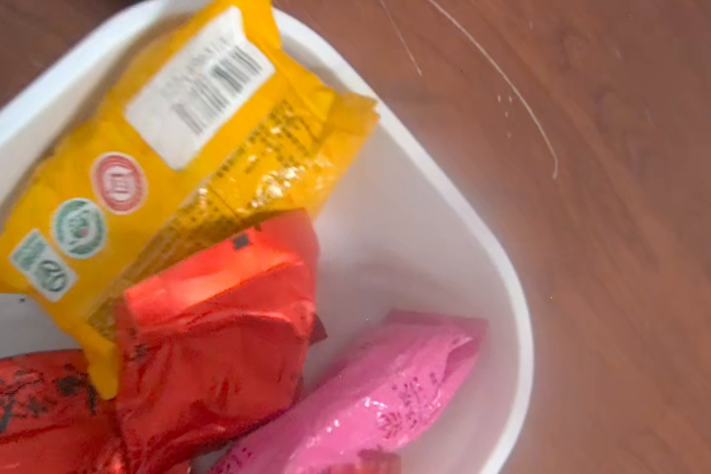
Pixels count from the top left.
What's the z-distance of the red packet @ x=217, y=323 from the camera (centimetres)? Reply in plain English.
It's 15.6 centimetres away.
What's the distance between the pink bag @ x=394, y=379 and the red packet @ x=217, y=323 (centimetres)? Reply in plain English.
My estimate is 5.7 centimetres.
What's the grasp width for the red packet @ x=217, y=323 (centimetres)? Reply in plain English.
About 6.1 centimetres, judging by the image.
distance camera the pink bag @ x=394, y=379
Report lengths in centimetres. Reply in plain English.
Close to 18.0 centimetres.
